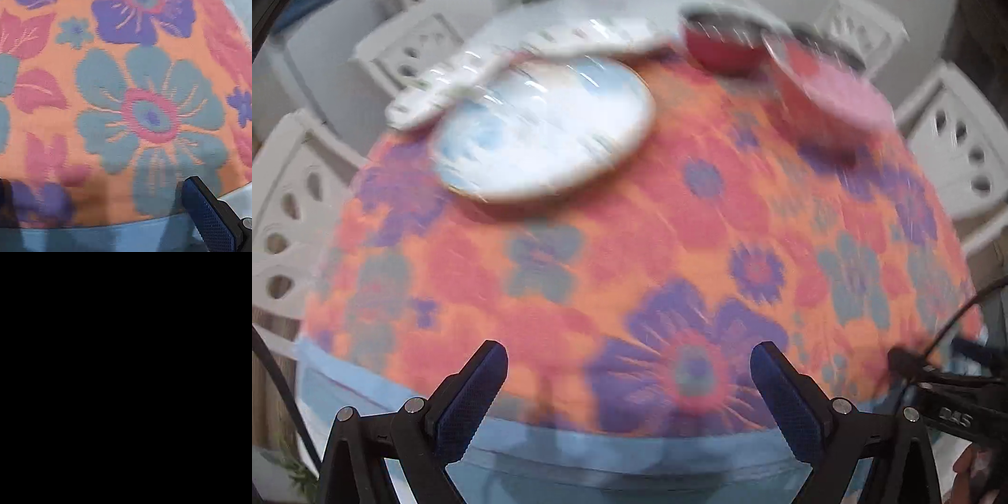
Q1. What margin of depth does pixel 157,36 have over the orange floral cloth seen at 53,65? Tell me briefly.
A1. Pixel 157,36 is farther by 0.8 in.

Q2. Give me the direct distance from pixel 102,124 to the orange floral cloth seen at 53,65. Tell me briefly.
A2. approx 2.1 in

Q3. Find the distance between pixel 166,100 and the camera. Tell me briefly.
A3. Roughly 5.8 in.

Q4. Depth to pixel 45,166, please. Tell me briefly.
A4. Estimated at 4.8 in.

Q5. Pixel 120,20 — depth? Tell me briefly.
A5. That's 6.2 in.

